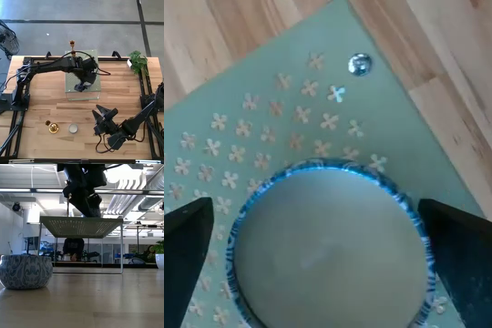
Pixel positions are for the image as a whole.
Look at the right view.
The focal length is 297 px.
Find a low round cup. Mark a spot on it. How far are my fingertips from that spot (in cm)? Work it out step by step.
Where the fingertips would meet: pixel (319, 218), depth: about 11.0 cm
Low round cup: pixel (327, 241), depth: about 11.0 cm
Ahead = object depth - fingertip depth = 11.0 - 11.0 = 0.0 cm
Right of the fingertips: about 0.3 cm
Down from the fingertips: about 0.9 cm
Distance = sqrt(ahead^2 + right^2 + down^2) = sqrt(0.0^2 + 0.3^2 + 0.9^2) = 0.9 cm
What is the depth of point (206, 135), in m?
0.124
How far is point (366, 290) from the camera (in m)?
0.108
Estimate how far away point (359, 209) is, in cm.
10.5
